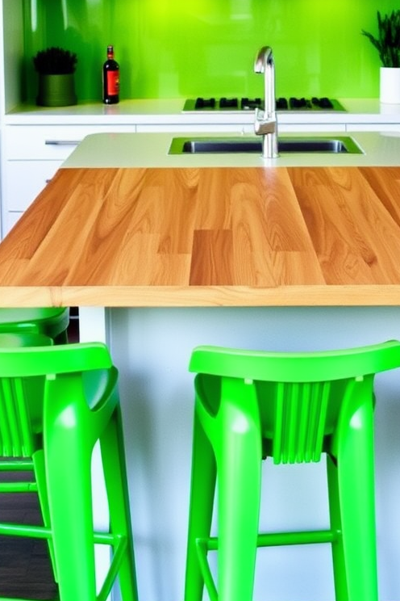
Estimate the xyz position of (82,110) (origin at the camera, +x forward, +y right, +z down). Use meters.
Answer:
(5.77, -0.50, -0.81)

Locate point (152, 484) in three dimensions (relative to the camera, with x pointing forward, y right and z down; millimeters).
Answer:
(2978, -103, 399)

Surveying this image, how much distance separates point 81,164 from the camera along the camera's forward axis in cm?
400

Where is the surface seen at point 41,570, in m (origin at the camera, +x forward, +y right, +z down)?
(3.36, -0.39, 0.66)

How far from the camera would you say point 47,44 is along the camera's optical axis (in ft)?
20.3

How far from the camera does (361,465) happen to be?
2.40m

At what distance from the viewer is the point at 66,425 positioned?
239 centimetres

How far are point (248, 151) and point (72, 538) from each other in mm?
2401

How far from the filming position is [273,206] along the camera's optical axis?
3232 millimetres

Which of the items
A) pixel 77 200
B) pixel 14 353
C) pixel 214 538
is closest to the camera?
pixel 14 353

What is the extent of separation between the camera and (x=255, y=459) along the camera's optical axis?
2.36m

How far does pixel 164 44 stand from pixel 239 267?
3807 mm

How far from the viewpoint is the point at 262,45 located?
6.21 meters

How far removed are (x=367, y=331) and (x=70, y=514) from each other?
79 cm

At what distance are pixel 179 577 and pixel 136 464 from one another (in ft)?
0.92

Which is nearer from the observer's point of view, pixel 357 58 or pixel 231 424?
pixel 231 424

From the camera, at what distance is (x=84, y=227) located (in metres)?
3.00

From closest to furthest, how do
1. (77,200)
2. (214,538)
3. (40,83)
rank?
(214,538)
(77,200)
(40,83)

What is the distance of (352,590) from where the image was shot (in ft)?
7.99

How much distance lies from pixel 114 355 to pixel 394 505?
26.8 inches

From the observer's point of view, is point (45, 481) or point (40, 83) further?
point (40, 83)

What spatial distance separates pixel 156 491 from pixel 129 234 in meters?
0.56

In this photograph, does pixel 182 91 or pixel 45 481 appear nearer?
pixel 45 481
